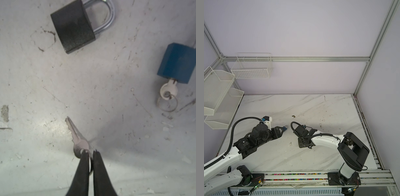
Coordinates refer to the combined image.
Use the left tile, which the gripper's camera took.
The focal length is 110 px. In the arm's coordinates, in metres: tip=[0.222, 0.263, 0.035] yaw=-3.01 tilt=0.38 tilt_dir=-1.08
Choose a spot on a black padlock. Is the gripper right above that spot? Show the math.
Black padlock: at (73, 27)
Where the gripper would land: (91, 145)
Gap right in the picture ≈ -0.013 m
Gap up in the picture ≈ 0.102 m
Picture right, in the arm's axes = (cos(yaw), sin(yaw)) = (cos(-3.01), sin(-3.01)) = (-0.991, -0.131)
Picture up, in the arm's axes = (-sin(yaw), cos(yaw)) = (0.131, -0.991)
Move = gap right × picture right + gap up × picture up = -0.013 × (-0.991, -0.131) + 0.102 × (0.131, -0.991) = (0.026, -0.099) m
Goal = tip + move = (0.222, 0.263) + (0.026, -0.099) = (0.248, 0.164) m
Distance to move = √(0.026² + (-0.099)²) = 0.102 m
Lined up (within 0.02 m)? 0.102 ≥ 0.02, so no
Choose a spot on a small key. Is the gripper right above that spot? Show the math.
Small key: at (76, 135)
Where the gripper would land: (91, 145)
Gap right in the picture ≈ -0.015 m
Gap up in the picture ≈ 0.008 m
Picture right, in the arm's axes = (cos(yaw), sin(yaw)) = (cos(-3.01), sin(-3.01)) = (-0.991, -0.131)
Picture up, in the arm's axes = (-sin(yaw), cos(yaw)) = (0.131, -0.991)
Move = gap right × picture right + gap up × picture up = -0.015 × (-0.991, -0.131) + 0.008 × (0.131, -0.991) = (0.016, -0.006) m
Goal = tip + move = (0.222, 0.263) + (0.016, -0.006) = (0.238, 0.257) m
Distance to move = √(0.016² + (-0.006)²) = 0.017 m
Lined up (within 0.02 m)? 0.017 < 0.02, so yes
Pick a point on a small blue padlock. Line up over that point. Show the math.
Small blue padlock: at (178, 62)
Where the gripper would land: (91, 145)
Gap right in the picture ≈ 0.070 m
Gap up in the picture ≈ 0.074 m
Picture right, in the arm's axes = (cos(yaw), sin(yaw)) = (cos(-3.01), sin(-3.01)) = (-0.991, -0.131)
Picture up, in the arm's axes = (-sin(yaw), cos(yaw)) = (0.131, -0.991)
Move = gap right × picture right + gap up × picture up = 0.070 × (-0.991, -0.131) + 0.074 × (0.131, -0.991) = (-0.060, -0.083) m
Goal = tip + move = (0.222, 0.263) + (-0.060, -0.083) = (0.162, 0.180) m
Distance to move = √((-0.060)² + (-0.083)²) = 0.102 m
Lined up before the move (within 0.02 m)? 0.102 ≥ 0.02, so no
